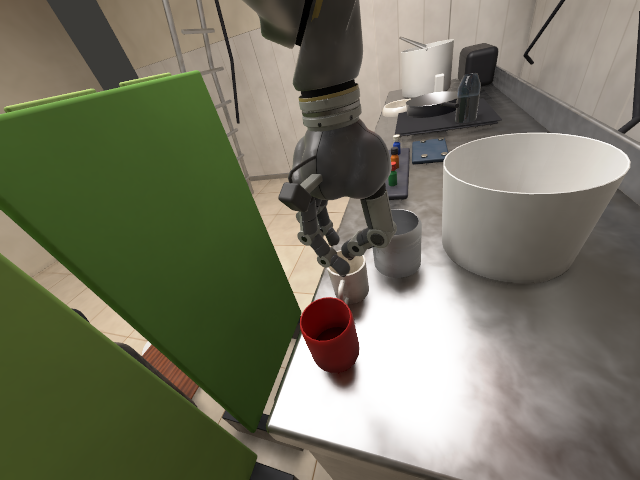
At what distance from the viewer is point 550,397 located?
0.389m

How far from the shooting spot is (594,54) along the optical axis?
1400 mm

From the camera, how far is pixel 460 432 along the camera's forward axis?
380 mm

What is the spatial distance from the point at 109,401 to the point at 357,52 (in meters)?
0.736

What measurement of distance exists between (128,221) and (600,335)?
38.24 inches

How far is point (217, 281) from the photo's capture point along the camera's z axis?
2.863ft

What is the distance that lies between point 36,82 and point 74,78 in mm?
454

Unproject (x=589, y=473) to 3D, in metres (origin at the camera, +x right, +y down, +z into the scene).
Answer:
(0.340, 0.294, 0.322)

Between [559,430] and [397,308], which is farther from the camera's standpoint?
[397,308]

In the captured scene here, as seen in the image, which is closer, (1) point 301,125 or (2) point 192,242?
(2) point 192,242

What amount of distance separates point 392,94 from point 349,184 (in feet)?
8.499

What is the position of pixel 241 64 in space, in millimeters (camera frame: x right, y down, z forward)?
(-919, -2055, 2987)

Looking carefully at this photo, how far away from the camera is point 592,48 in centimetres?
141.6

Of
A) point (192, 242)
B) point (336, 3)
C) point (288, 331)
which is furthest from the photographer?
point (288, 331)

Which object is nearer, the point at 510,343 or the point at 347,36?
the point at 347,36

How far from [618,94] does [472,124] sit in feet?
2.234

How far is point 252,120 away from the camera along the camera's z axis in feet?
11.098

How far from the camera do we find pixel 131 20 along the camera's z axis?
9.886ft

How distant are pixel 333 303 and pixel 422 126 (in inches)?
51.72

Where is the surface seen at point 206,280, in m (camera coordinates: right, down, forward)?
(-0.368, 0.131, 0.827)

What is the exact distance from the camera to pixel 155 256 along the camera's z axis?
2.177ft

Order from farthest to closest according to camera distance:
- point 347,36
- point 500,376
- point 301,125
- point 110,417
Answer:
point 301,125, point 110,417, point 500,376, point 347,36

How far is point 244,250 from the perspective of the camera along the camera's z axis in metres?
1.011
